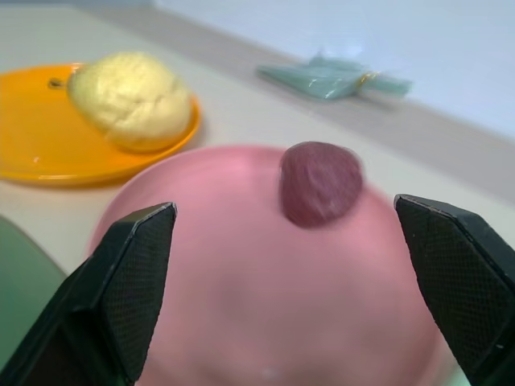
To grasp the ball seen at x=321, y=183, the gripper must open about 5.5 centimetres.
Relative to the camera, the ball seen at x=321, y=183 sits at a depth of 19.5 centimetres.
